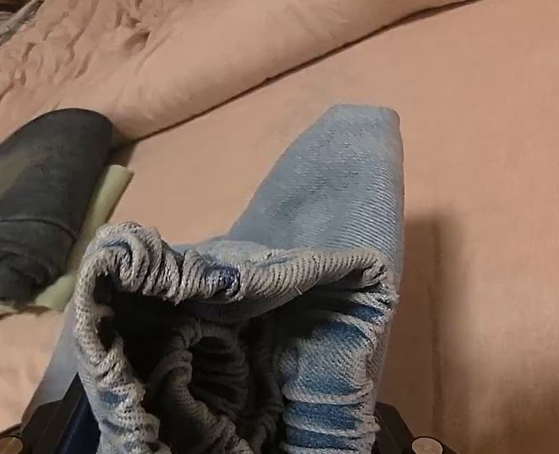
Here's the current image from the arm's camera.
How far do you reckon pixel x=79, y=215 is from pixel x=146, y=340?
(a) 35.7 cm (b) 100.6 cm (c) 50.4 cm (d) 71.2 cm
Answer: (a)
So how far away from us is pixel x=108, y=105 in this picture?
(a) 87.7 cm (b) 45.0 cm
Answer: (b)
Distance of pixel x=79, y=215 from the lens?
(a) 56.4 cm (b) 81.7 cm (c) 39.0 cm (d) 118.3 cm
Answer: (c)
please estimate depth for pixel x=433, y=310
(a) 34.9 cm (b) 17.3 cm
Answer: (b)
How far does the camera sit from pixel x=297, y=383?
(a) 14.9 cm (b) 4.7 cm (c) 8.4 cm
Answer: (c)
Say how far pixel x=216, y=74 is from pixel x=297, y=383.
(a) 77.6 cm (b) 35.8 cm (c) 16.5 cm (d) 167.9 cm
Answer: (b)
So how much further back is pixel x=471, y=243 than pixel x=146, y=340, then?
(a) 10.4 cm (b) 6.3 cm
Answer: (a)
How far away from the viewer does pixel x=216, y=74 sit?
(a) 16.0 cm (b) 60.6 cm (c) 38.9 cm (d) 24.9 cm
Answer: (c)
